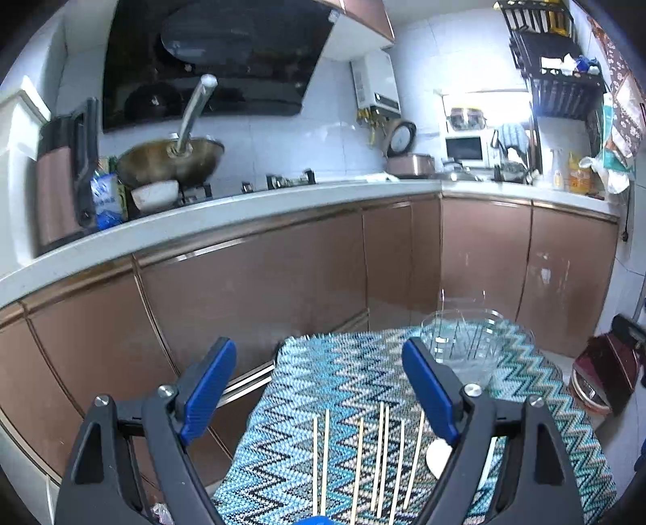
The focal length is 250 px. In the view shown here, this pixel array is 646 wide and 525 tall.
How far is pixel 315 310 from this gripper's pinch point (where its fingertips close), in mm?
492

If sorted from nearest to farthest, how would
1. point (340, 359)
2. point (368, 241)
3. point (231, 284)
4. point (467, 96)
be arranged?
point (231, 284) → point (340, 359) → point (368, 241) → point (467, 96)

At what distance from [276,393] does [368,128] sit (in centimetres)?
158.3

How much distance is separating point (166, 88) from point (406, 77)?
159.7cm

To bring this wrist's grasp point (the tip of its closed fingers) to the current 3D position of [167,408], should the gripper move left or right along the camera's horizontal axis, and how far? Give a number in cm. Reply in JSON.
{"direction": "left", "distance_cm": 5.4}

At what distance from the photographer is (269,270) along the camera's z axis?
19.85 inches

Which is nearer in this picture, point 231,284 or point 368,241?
point 231,284

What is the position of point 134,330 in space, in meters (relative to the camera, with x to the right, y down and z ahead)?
(-0.320, 0.100, 0.333)

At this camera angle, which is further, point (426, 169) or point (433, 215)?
point (426, 169)

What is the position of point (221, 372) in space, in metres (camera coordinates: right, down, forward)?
(-0.045, 0.046, 0.101)

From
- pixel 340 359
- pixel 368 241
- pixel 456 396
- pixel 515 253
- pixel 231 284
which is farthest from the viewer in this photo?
pixel 515 253

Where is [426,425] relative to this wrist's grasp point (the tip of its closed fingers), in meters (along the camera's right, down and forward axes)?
(0.164, 0.201, 0.171)

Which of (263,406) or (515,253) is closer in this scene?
(263,406)

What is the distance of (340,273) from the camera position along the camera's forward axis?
2.146ft

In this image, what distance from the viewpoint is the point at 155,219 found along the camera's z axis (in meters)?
0.329

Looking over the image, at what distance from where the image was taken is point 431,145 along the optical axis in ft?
4.666

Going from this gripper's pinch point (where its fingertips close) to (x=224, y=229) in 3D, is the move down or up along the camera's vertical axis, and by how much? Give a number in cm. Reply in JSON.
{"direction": "up", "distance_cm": 11.2}

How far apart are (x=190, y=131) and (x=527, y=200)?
1.150 meters

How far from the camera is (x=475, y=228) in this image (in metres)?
0.938

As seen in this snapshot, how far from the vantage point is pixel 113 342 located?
0.306 meters

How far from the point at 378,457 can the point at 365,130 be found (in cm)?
164.0

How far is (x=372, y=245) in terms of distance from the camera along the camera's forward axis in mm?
723

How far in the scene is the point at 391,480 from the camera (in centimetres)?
22.6

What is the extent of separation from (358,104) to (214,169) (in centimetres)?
114.8

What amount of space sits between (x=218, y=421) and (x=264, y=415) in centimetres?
20.4

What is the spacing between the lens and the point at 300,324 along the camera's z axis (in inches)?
23.41

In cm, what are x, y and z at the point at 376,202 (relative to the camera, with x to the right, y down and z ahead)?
(16.9, -20.6, 70.2)
